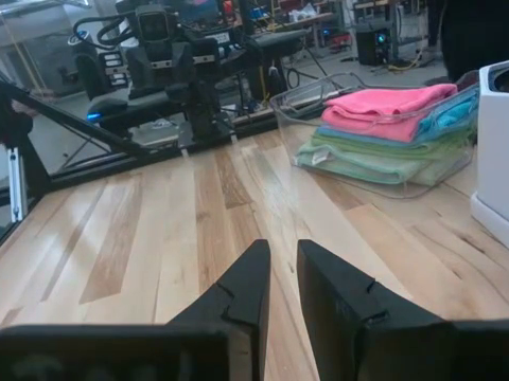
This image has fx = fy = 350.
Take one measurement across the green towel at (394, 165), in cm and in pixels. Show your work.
True span ≈ 21.1 cm
Edge pixels: (296, 160), (452, 168)
Span in pixels = √((452 − 296)² + (168 − 160)²) = 156 px
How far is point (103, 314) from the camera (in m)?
0.341
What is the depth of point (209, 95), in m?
0.687
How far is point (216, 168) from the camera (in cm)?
61.0
